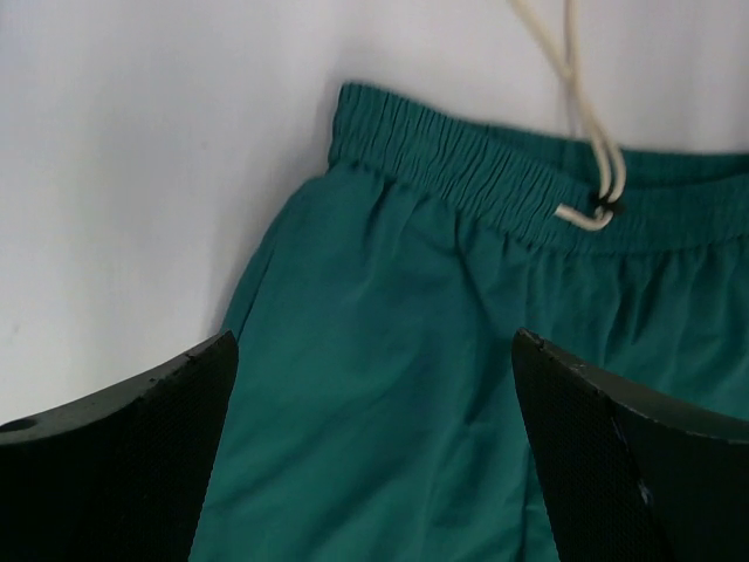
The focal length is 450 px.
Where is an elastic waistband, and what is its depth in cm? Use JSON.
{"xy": [506, 176], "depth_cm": 28.5}
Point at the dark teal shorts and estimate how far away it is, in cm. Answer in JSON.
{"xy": [376, 445], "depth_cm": 29.7}
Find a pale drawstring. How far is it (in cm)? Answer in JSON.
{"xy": [606, 152], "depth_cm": 31.7}
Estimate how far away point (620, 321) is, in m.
0.332
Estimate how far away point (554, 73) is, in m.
0.303
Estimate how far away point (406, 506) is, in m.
0.303
